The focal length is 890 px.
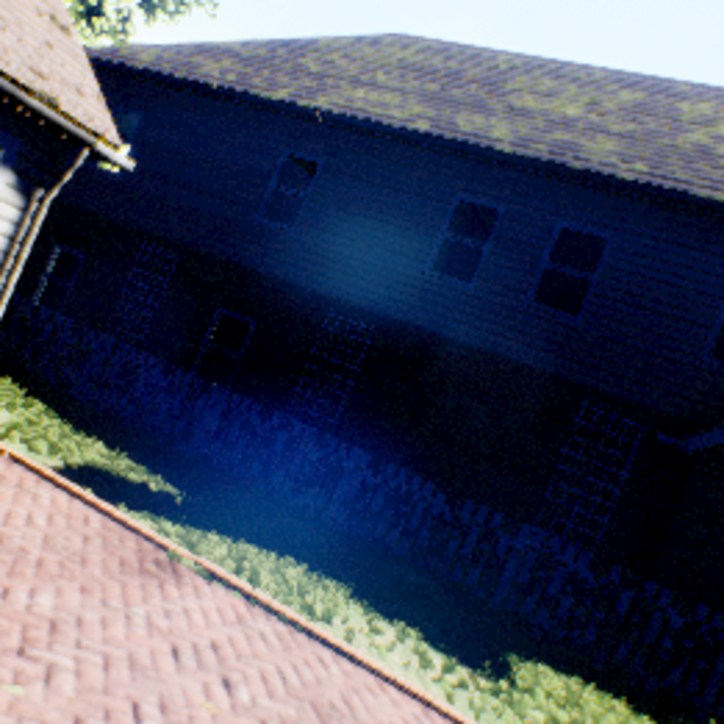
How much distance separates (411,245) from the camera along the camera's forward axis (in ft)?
54.3

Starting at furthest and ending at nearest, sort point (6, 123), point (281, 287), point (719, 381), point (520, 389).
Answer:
point (281, 287)
point (520, 389)
point (719, 381)
point (6, 123)

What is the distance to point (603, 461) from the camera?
14366 millimetres

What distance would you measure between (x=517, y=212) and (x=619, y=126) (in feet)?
11.0

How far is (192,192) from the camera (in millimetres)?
18969

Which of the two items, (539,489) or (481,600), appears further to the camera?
(539,489)

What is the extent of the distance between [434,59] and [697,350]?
1090cm

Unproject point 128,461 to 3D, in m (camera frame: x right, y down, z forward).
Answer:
(-2.91, 1.23, 10.92)

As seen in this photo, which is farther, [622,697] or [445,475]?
[445,475]

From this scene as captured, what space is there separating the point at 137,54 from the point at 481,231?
10241mm

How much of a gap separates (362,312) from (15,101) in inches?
354

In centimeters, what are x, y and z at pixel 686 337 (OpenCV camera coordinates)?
(511, -41, 1426)

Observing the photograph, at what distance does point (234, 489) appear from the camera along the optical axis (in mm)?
12286

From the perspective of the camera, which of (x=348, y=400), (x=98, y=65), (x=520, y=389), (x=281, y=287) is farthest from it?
(x=98, y=65)

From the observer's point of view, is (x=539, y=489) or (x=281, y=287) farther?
(x=281, y=287)

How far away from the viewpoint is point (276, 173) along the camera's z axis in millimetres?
18168

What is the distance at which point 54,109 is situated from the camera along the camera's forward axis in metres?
9.12

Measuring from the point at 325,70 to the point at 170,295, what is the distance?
21.1 feet

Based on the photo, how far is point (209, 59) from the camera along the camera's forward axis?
2090 cm

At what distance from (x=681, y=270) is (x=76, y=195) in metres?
13.4

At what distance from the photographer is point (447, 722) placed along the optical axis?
6957 millimetres

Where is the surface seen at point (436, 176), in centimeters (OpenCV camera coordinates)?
(138, -349, 1665)

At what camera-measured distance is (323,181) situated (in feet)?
57.9
